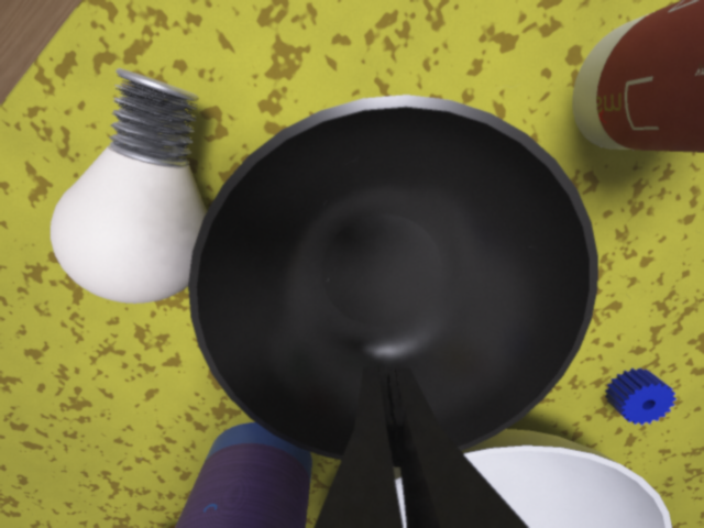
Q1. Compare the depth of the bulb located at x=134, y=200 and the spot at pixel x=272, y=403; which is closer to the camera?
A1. The bulb located at x=134, y=200

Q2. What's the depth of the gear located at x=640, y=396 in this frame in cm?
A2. Roughly 18.4 centimetres

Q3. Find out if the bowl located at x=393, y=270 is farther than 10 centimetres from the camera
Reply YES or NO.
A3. YES

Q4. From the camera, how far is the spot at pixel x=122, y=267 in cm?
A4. Roughly 11.2 centimetres

